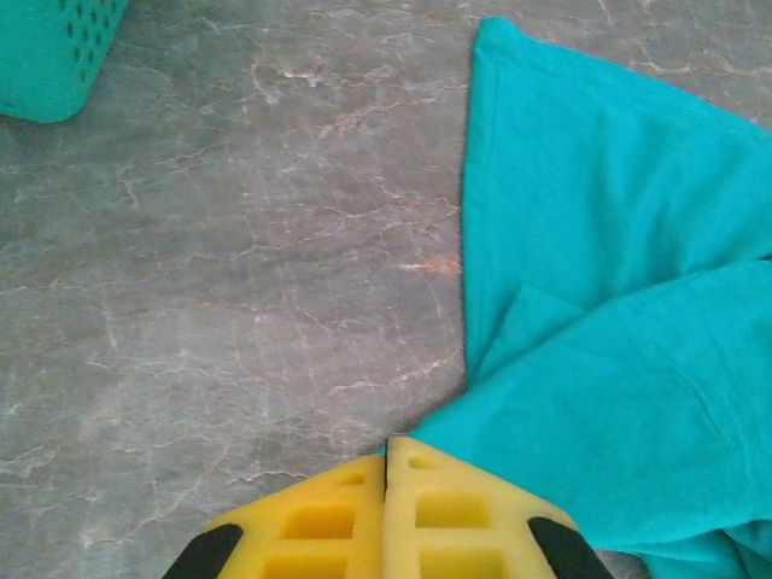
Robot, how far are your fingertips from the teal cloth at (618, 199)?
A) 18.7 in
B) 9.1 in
B
